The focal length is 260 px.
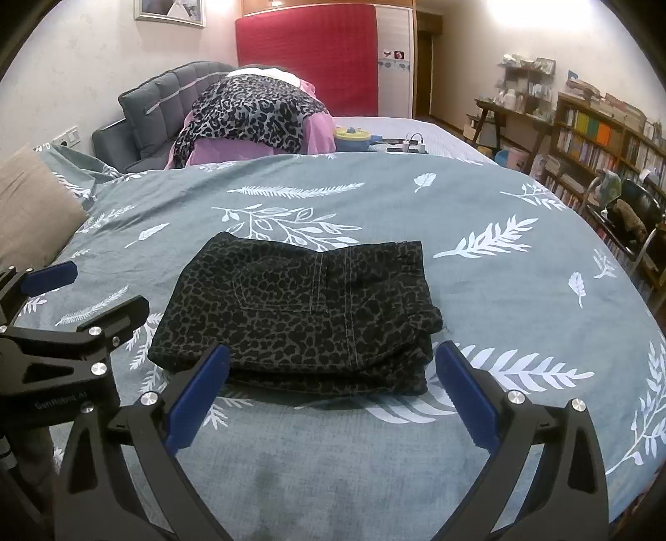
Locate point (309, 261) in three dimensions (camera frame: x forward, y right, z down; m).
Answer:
(0.305, -0.026, -0.014)

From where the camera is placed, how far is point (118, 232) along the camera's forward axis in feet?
1.457

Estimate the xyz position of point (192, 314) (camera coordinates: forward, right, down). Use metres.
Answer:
(0.242, -0.147, 0.044)

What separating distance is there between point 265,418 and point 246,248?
0.707 feet

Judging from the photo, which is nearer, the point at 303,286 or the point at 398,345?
the point at 398,345

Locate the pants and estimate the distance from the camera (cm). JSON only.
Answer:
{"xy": [300, 308], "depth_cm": 26.1}

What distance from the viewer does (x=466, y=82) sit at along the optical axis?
2685 millimetres

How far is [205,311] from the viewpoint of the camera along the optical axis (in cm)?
24.7

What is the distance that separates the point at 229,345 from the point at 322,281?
0.123m

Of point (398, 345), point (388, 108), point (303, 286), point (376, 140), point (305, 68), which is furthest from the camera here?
point (388, 108)

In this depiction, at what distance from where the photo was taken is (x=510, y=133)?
2150mm

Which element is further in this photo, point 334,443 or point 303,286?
point 303,286

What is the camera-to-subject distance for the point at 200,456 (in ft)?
0.532

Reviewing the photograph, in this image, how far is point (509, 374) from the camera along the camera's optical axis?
21.4 centimetres

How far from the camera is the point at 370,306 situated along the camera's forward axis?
10.06 inches

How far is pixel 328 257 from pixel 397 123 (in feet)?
7.016

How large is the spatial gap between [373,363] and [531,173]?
2639mm

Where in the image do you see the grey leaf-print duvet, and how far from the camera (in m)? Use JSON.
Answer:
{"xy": [479, 200], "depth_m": 0.494}

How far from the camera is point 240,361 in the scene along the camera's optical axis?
209mm
